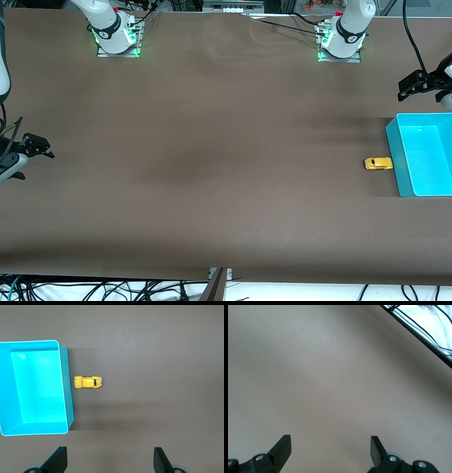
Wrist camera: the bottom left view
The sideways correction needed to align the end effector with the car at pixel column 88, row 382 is 112mm left.
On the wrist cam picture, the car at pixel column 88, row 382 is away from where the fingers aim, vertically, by 73mm up.
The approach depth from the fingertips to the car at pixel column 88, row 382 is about 401mm.
